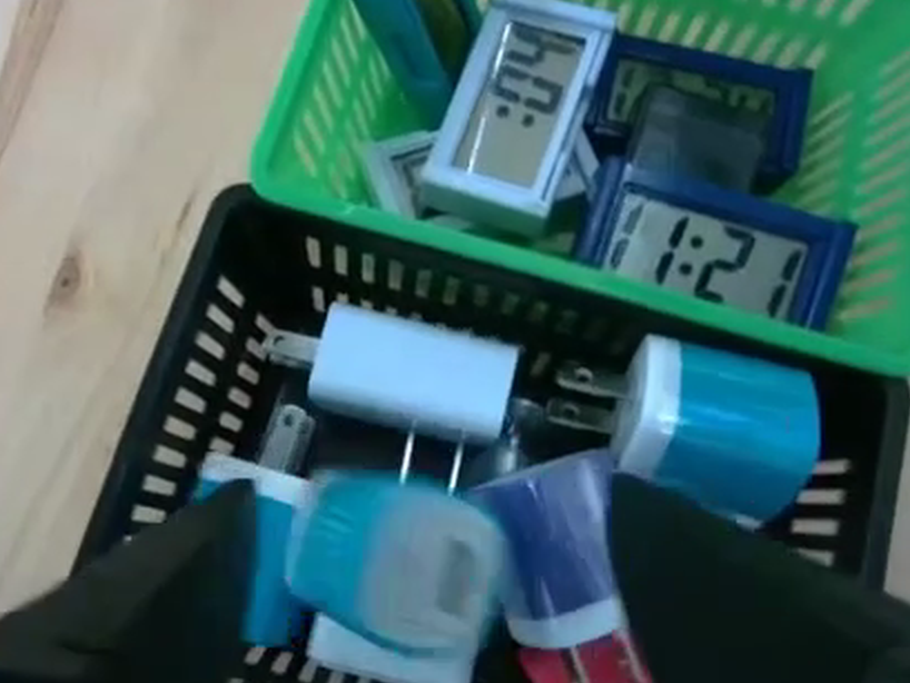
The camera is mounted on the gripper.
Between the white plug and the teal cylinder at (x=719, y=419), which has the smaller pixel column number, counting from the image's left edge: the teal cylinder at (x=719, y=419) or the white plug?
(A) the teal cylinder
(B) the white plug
B
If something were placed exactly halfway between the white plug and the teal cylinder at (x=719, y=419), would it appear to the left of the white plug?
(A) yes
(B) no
B
